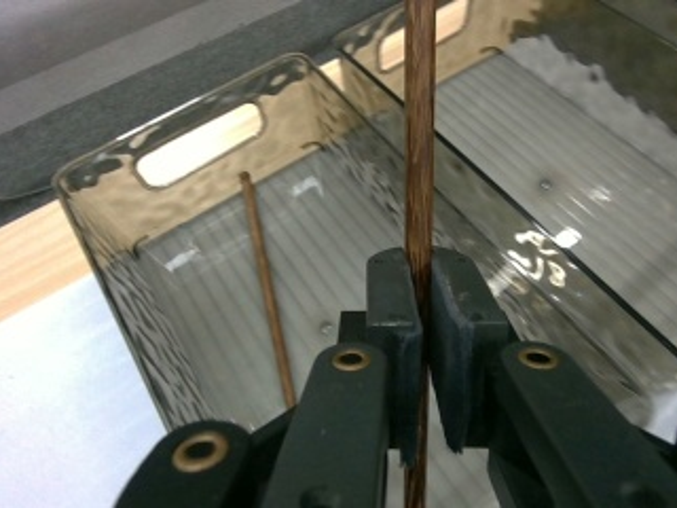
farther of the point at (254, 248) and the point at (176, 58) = point at (176, 58)
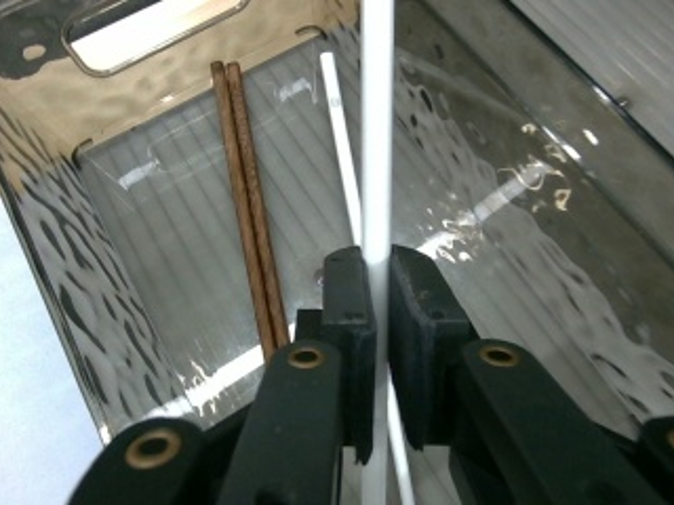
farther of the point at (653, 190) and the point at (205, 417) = point at (205, 417)
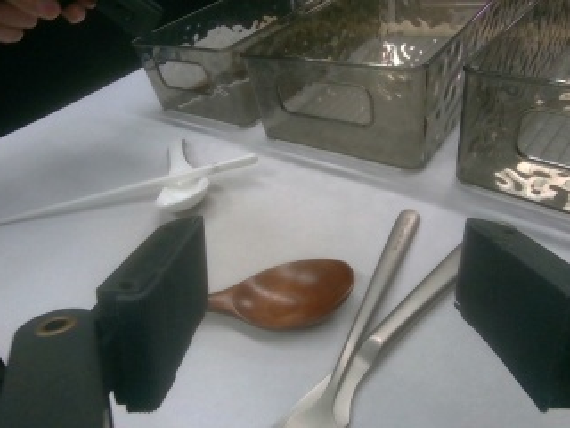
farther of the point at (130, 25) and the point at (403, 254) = point at (130, 25)
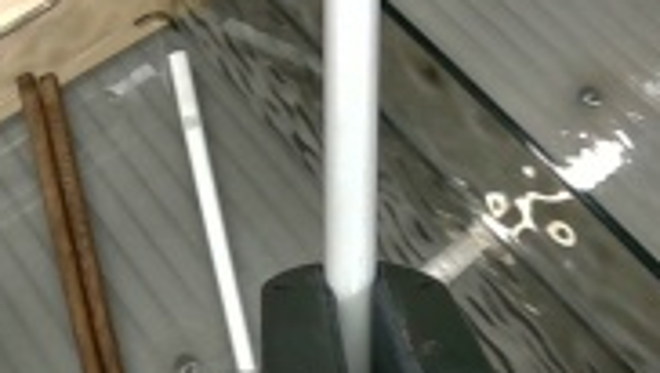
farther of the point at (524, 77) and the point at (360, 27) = point at (524, 77)
